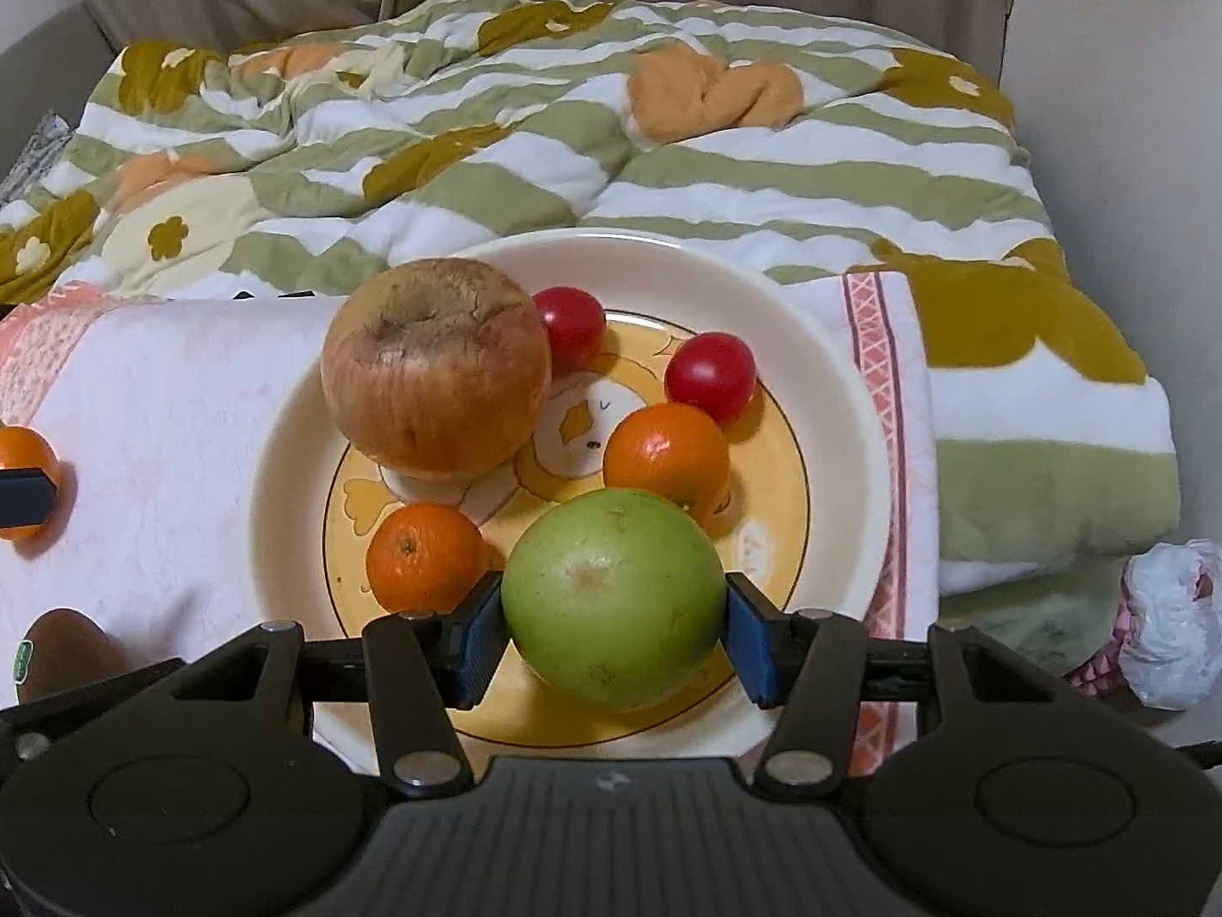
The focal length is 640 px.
To fit around the green apple near (613, 585), the fingers should spread 4.4 centimeters.
The z-distance from the camera to the green apple near (613, 585) is 11.6 centimeters.
In the real scene, the green apple near (613, 585) and the striped flowered blanket near (802, 148) are separated by 65.4 centimeters, point to point.
The camera sees the striped flowered blanket near (802, 148) at a depth of 62.6 centimeters.
